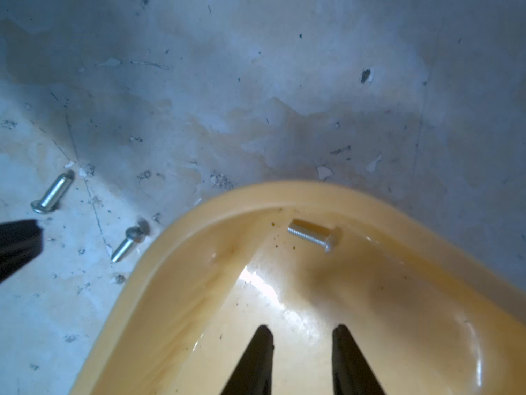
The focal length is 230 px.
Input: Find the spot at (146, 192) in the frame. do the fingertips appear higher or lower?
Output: lower
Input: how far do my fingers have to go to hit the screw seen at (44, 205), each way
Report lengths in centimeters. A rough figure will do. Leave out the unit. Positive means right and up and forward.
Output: [-14, 3, 5]
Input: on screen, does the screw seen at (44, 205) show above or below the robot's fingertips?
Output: above
